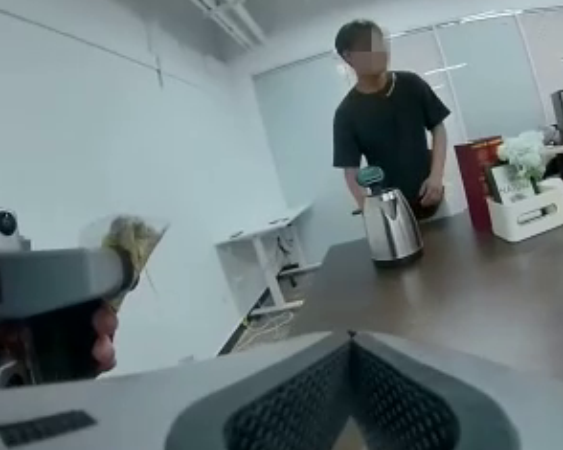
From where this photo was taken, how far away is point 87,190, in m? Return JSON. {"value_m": 1.407}
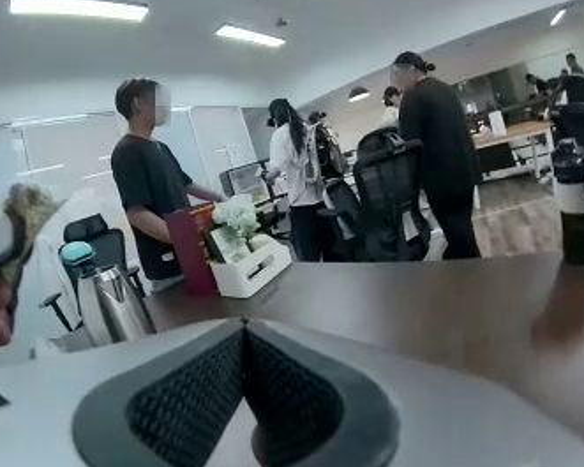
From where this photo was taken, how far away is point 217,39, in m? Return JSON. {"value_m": 3.509}
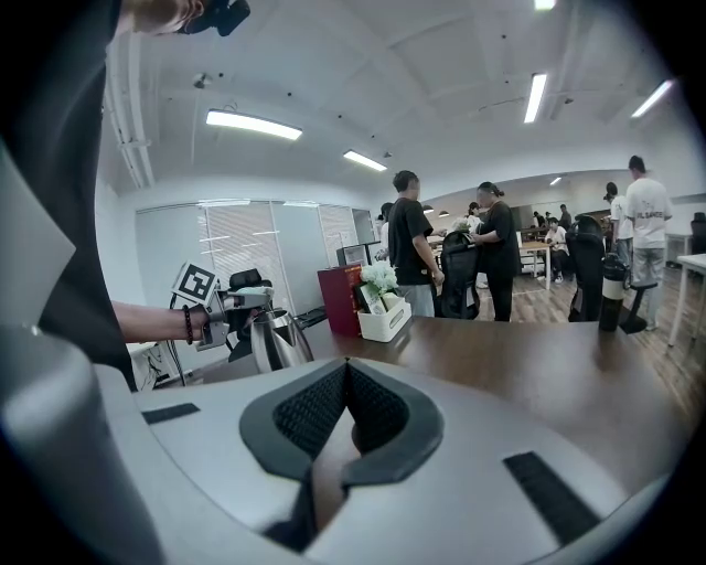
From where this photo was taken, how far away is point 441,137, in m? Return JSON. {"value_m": 3.096}
